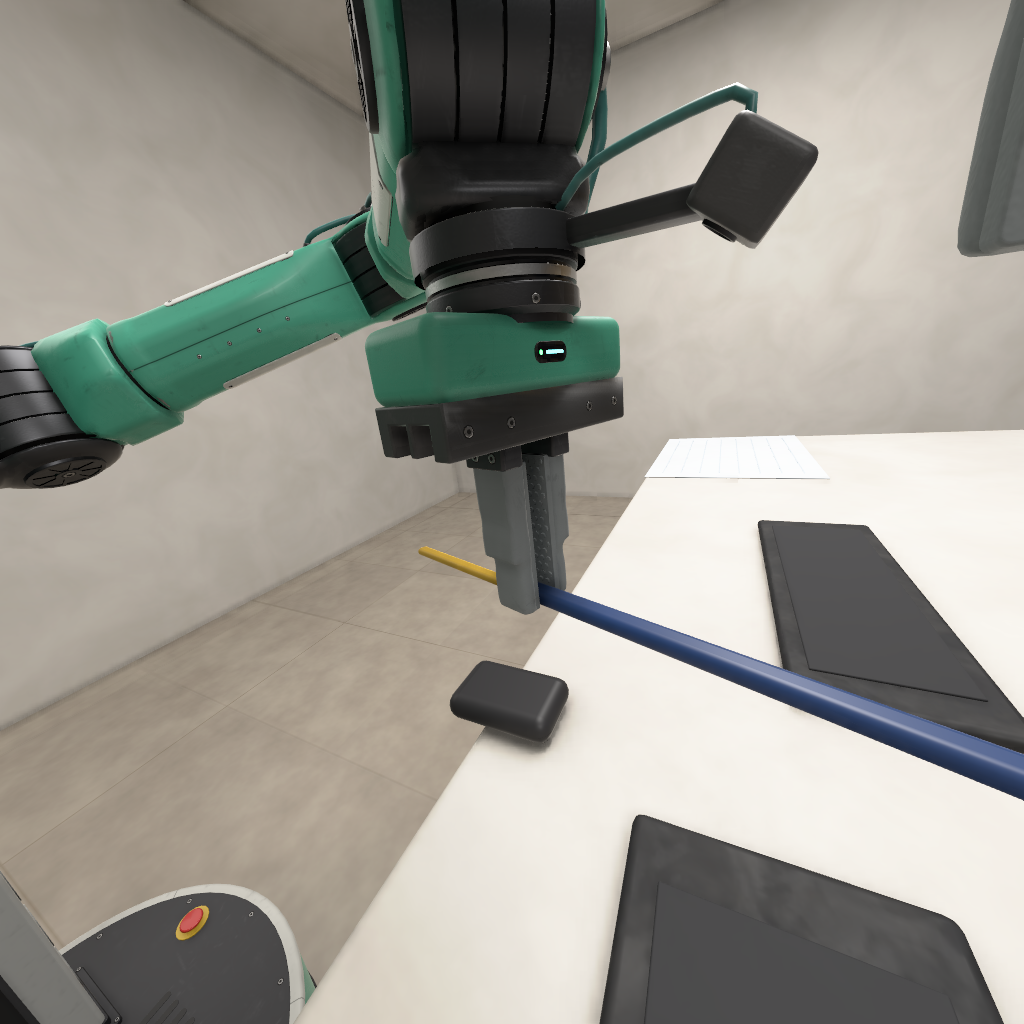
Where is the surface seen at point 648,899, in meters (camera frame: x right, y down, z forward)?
(0.089, 0.253, 0.268)

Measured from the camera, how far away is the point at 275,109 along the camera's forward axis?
97.29 inches

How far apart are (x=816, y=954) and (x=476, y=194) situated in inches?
16.32

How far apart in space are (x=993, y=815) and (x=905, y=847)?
8.1 centimetres

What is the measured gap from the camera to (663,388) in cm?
320.0

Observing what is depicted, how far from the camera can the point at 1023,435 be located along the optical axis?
131.1 centimetres

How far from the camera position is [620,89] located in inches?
107.33

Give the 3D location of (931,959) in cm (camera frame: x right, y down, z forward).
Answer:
(23.4, 25.0, 22.9)

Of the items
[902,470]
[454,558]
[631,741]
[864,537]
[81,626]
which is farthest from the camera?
[81,626]

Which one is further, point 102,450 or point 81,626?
point 81,626

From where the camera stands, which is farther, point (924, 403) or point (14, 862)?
point (924, 403)

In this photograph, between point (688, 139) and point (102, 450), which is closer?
point (102, 450)

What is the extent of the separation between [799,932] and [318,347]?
2.053 feet

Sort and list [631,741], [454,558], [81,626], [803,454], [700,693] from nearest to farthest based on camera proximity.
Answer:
[454,558] < [631,741] < [700,693] < [803,454] < [81,626]

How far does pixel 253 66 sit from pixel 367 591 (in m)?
3.09

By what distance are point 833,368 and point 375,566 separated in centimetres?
331.8

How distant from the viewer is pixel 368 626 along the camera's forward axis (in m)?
2.06

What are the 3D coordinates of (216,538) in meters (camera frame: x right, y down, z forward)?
(-1.652, 0.148, 2.294)

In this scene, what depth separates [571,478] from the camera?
378.6cm

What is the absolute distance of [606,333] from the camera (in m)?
0.19

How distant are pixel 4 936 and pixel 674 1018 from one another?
80.8 centimetres

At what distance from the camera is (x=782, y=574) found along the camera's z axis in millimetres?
633

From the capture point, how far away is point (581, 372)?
0.585 feet
